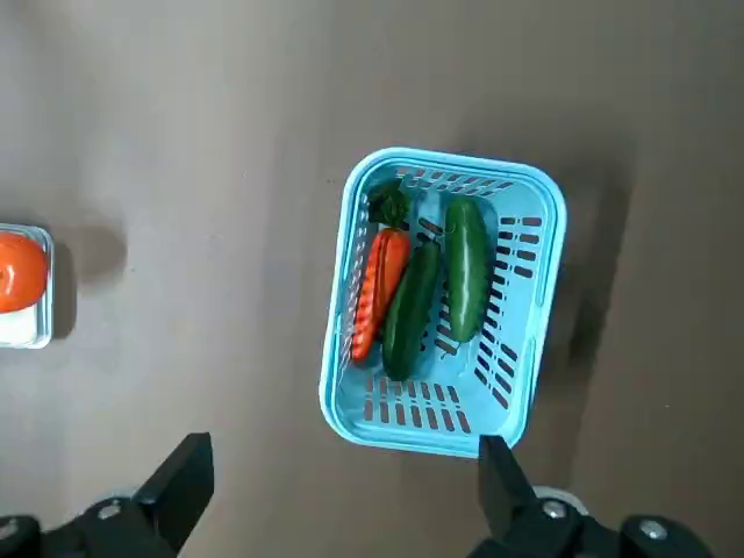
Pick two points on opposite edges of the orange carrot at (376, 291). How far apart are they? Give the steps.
Physical size ≈ 16.9 cm
Edges: (354, 360), (398, 228)
Size in the image = sqrt((398 - 354)^2 + (360 - 228)^2) = 139 px
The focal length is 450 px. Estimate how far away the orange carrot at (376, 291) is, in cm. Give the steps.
Depth = focal length * physical size / size in the image = 450 * 16.9 / 139 = 54.7 cm
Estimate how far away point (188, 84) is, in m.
0.520
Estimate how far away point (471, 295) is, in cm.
52.0
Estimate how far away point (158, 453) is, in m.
0.587
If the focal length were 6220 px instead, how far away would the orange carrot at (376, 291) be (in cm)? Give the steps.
Depth = focal length * physical size / size in the image = 6220 * 16.9 / 139 = 756.2 cm
